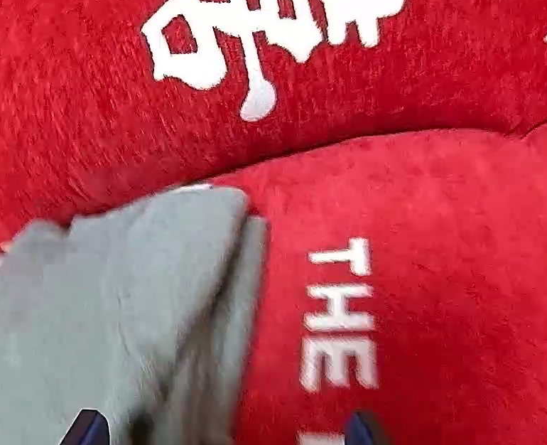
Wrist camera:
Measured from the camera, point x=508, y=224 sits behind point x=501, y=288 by 3.8 centimetres.
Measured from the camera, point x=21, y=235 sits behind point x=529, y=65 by 5.1 centimetres.
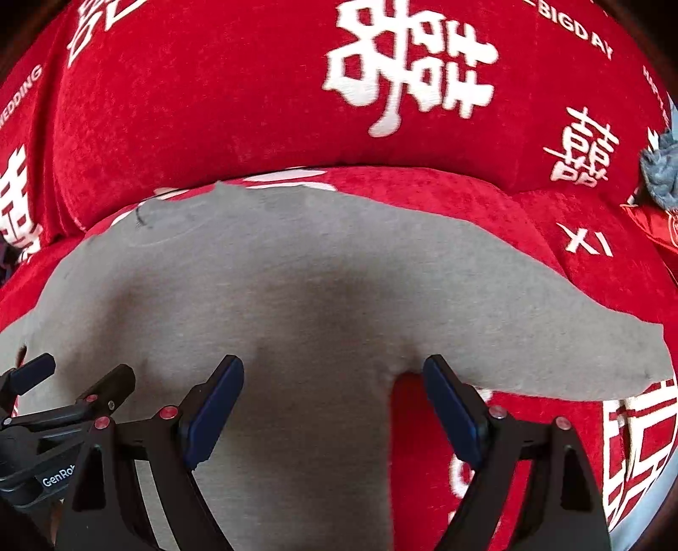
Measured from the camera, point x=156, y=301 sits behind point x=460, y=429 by 10.7 centimetres.
